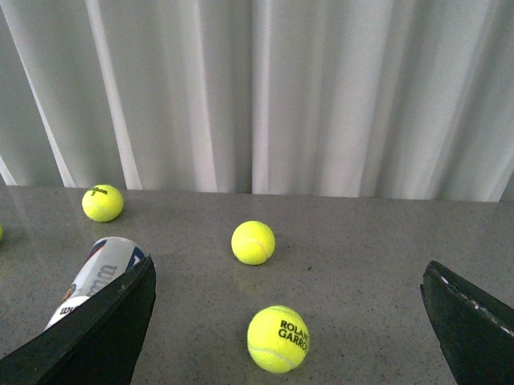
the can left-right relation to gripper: left
